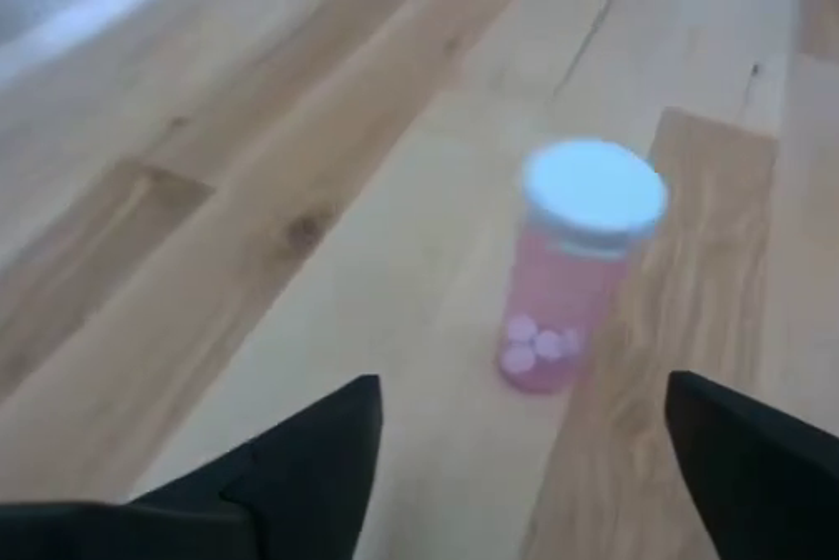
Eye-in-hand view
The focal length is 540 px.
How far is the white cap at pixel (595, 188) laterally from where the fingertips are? right 1.2 cm
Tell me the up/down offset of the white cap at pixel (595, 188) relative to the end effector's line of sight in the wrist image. up 4.2 cm
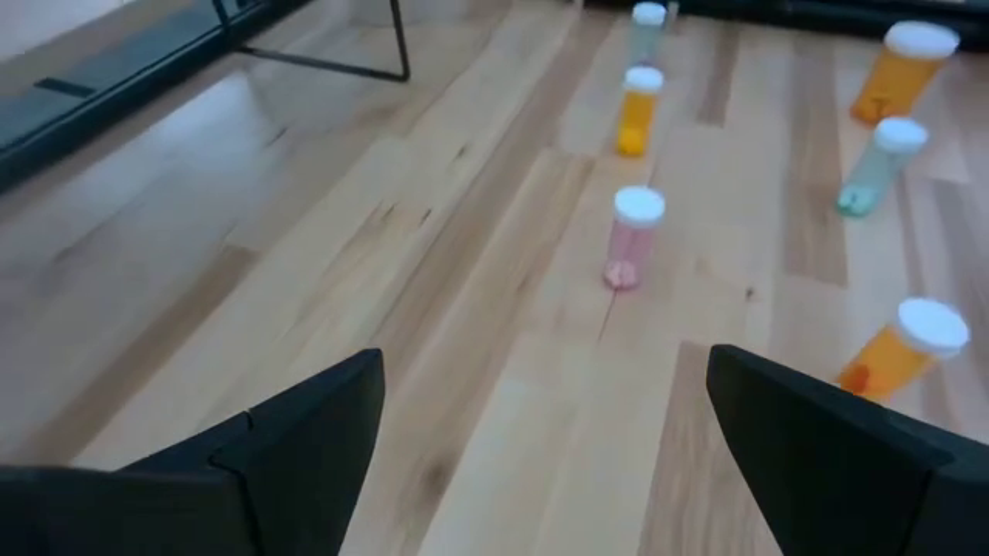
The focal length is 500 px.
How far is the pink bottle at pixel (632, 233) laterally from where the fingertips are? right 6.0 cm
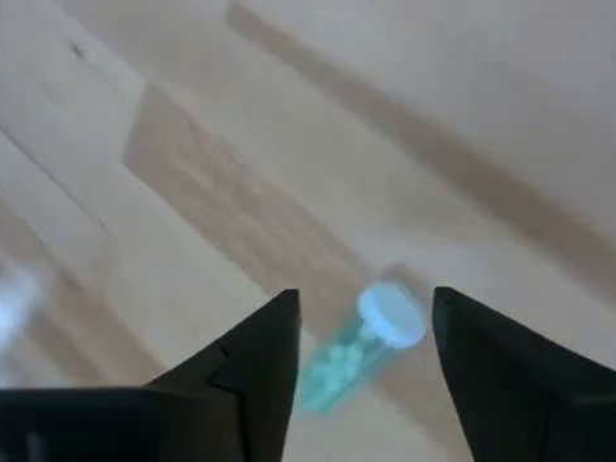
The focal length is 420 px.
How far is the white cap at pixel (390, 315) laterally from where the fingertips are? right 1.3 cm
